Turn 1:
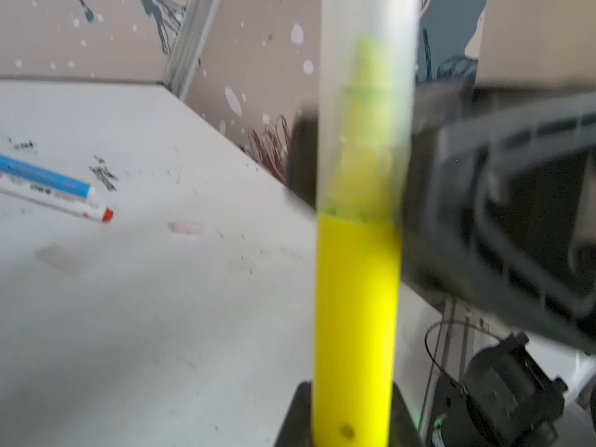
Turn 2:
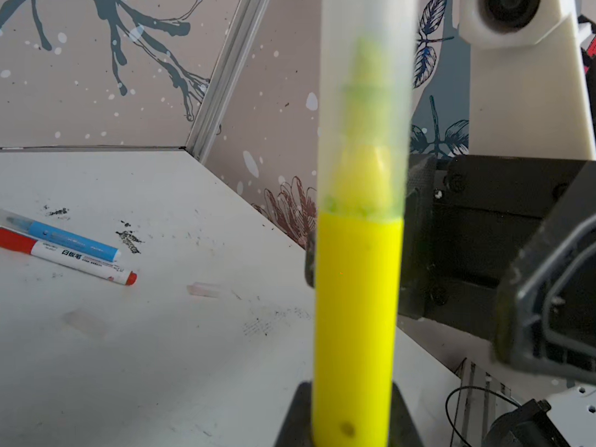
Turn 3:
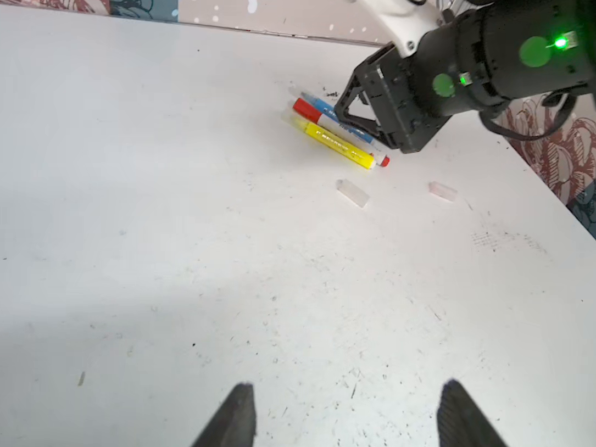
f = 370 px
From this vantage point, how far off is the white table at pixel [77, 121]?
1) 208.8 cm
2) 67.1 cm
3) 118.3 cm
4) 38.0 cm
4
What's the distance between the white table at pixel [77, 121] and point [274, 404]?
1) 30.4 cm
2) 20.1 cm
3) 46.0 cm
1
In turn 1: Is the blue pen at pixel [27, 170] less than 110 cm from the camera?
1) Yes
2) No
1
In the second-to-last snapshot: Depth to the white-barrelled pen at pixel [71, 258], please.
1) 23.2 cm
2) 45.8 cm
2
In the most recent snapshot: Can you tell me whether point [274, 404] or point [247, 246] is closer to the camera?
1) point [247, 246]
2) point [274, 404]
2
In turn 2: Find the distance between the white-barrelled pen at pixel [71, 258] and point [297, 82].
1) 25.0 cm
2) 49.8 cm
2
